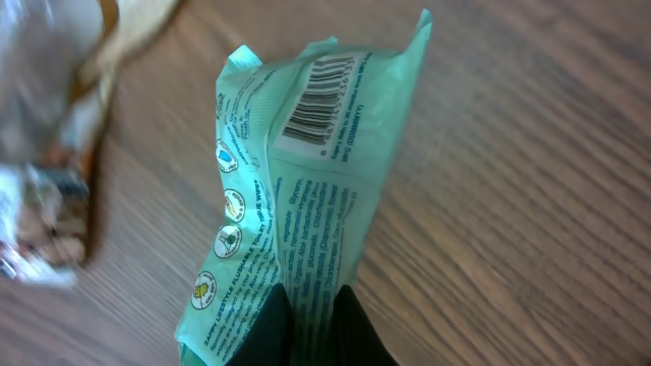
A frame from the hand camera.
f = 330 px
### What's the camera depth reading for the spot at pixel (374, 300)? Round it. Tell me briefly.
0.18 m or so.

### Could you estimate how far the spot at pixel (575, 125) is from the camera? Round it. Tell me briefly.
It's 0.16 m away.

### Please report the distance between the lens and the spot at pixel (607, 67). Round it. Tell me briefly.
Looks like 0.15 m.

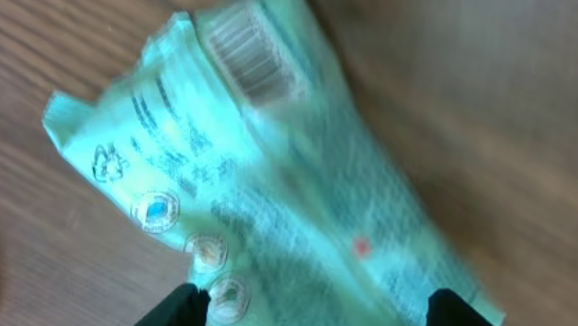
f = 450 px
### What's the camera depth reading for the green packet near (291, 203)? Round it. Tell me briefly.
0.12 m or so.

### Could you estimate how far the spot at pixel (309, 153) is from the camera? Round it. Tell me briefly.
It's 0.12 m away.

### Please report the distance between the lens and the spot at pixel (185, 301). Round it. Tell me briefly.
Looks like 0.09 m.

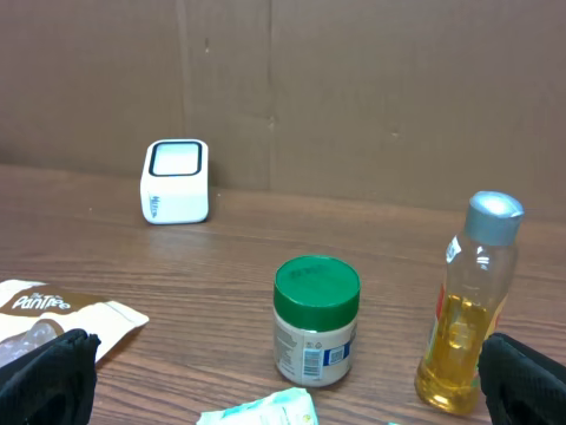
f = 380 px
### What's the camera depth reading for the spot at pixel (421, 157)? Round it. Tell me briefly.
0.57 m or so.

### Could you estimate how far the green-lidded jar near (318, 321) is from the camera? Round it. Tell me briefly.
It's 0.27 m away.

### Please report the distance between the lens and the spot at pixel (151, 331). Round it. Tell me briefly.
Looks like 0.36 m.

